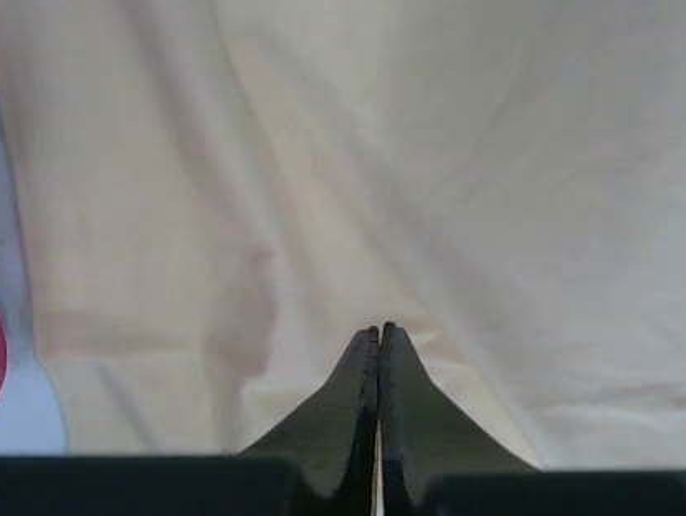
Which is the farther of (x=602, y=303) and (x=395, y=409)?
(x=602, y=303)

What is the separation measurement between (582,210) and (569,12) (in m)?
0.08

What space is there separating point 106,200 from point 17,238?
0.138 feet

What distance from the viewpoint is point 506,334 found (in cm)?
29.0

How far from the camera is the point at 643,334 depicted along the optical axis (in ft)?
0.95

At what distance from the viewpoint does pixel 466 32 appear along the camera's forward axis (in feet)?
0.78

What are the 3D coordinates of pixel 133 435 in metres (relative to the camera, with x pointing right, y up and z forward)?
(-0.098, -0.083, 0.309)

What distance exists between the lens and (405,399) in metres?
0.10

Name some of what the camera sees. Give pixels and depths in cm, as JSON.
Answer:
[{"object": "yellow cloth", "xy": [543, 111], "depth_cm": 25.0}]

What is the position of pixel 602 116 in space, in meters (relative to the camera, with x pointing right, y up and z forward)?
(0.103, 0.056, 0.251)

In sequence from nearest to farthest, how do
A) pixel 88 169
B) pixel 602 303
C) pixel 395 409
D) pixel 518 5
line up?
pixel 395 409
pixel 518 5
pixel 88 169
pixel 602 303

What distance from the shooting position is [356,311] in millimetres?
285

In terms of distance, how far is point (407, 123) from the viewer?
0.829 ft

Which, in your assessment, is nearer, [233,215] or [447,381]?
[233,215]

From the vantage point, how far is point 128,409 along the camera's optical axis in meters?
0.30

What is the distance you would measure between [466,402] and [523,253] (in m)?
0.08

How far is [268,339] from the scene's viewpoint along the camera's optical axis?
0.29 metres
